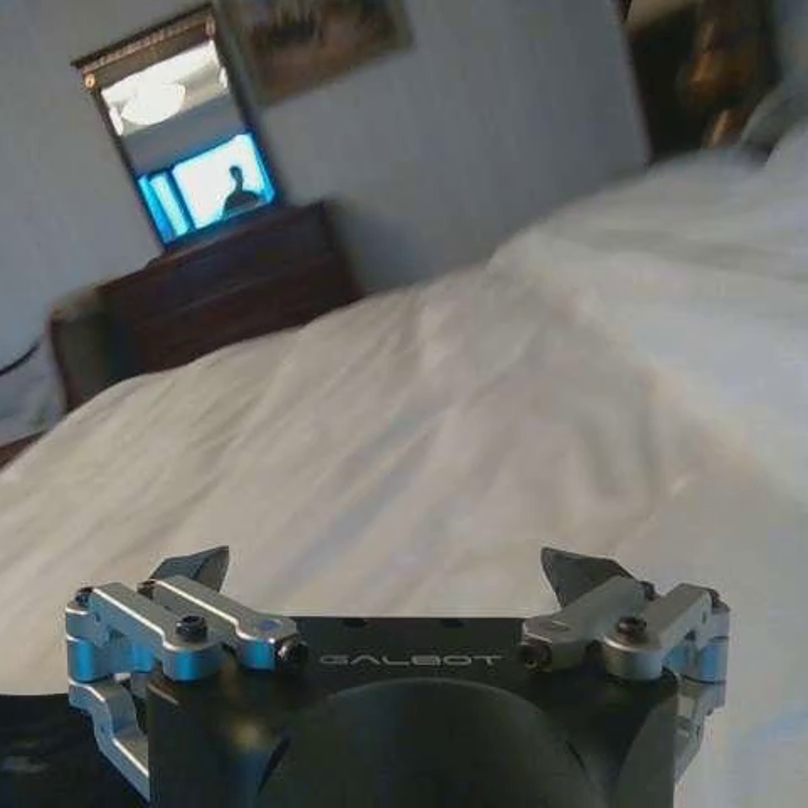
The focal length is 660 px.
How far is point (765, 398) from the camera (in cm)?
47.5
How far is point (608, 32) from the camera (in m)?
3.06
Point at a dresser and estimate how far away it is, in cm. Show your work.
Position in the image: (271, 273)
Edges: (112, 333), (339, 247)
Size in the image = √((339 - 112)² + (333 - 247)²) = 243 px
True size ≈ 115.4 cm
Depth = focal length × true size / size in the image = 660 × 115.4 / 243 = 313.4 cm
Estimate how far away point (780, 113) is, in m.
1.71
